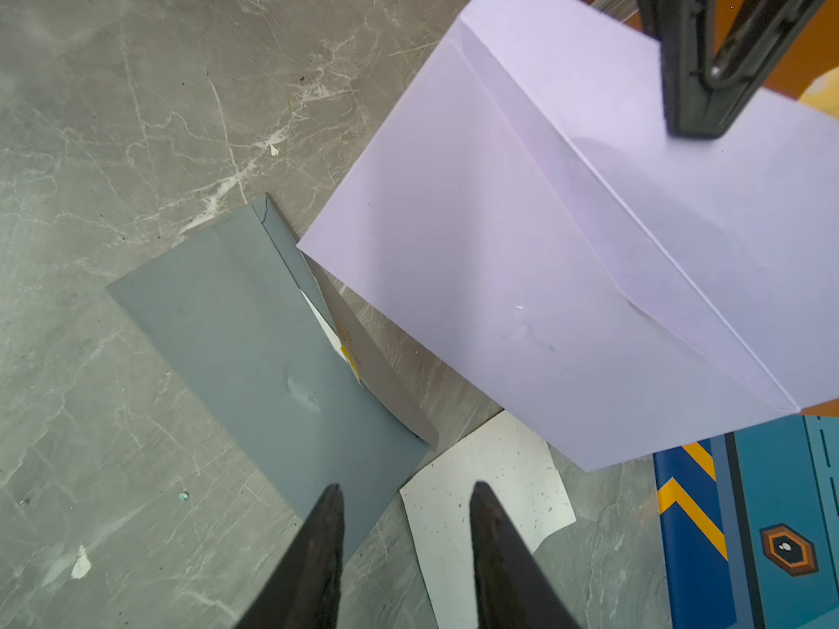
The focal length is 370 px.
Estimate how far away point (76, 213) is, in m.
0.204
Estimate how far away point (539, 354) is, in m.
0.174
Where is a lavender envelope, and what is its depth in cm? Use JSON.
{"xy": [575, 229], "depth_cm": 13.6}
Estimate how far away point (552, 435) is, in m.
0.202
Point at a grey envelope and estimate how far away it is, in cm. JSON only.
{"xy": [246, 325], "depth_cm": 23.8}
